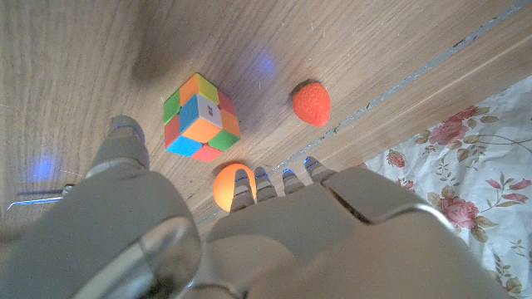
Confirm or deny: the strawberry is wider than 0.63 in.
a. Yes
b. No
a
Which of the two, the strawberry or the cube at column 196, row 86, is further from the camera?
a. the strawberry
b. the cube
a
